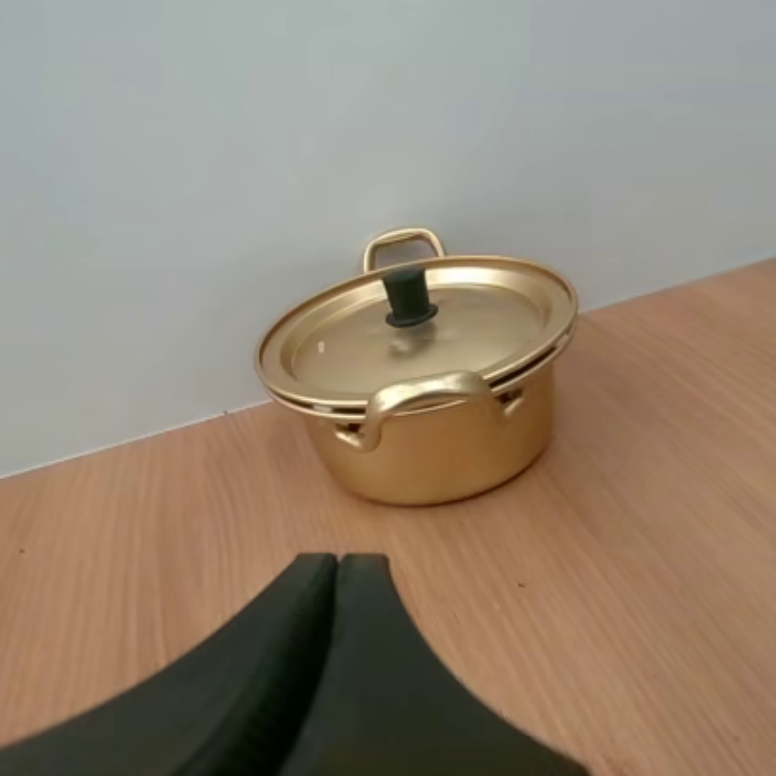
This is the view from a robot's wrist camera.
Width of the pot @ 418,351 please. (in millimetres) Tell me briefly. The real width of the pot @ 418,351 is roughly 161 mm.
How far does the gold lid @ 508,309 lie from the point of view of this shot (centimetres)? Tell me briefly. In this image, the depth of the gold lid @ 508,309 is roughly 38.6 cm.
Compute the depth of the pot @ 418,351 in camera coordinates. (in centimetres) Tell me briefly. Looking through the camera, the pot @ 418,351 is about 35.8 cm away.
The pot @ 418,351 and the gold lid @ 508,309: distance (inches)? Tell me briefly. Measured in 3D, the distance from the pot @ 418,351 to the gold lid @ 508,309 is 2.3 in.
